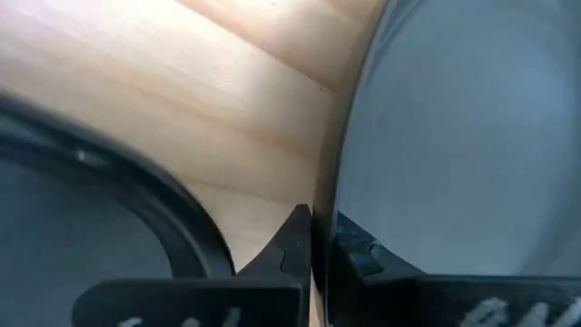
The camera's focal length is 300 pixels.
<question>How much more distant from the viewpoint is the spot at (x=511, y=225) than the spot at (x=203, y=288)?
A) 125 millimetres
B) 62 millimetres</question>
<answer>A</answer>
<question>Estimate how far the spot at (x=511, y=225) lies from the spot at (x=182, y=199) in the physical scene.
A) 334 millimetres
B) 171 millimetres
C) 45 millimetres
D) 87 millimetres</question>
<answer>B</answer>
<question>Identify the one closer to the camera: the spot at (x=247, y=250) or the spot at (x=562, y=157).
A) the spot at (x=247, y=250)
B) the spot at (x=562, y=157)</question>
<answer>A</answer>
<question>How far back from the lens is the spot at (x=182, y=199)?
A) 111 millimetres
B) 181 millimetres
C) 41 millimetres
D) 67 millimetres</question>
<answer>A</answer>
<question>From the camera, how far is the spot at (x=556, y=24)?
A) 134 millimetres
B) 45 millimetres
C) 94 millimetres
D) 65 millimetres</question>
<answer>A</answer>
<question>Kindly provide the distance between the spot at (x=203, y=288) and the spot at (x=556, y=24).
A) 101 millimetres
B) 56 millimetres
C) 31 millimetres
D) 184 millimetres</question>
<answer>D</answer>
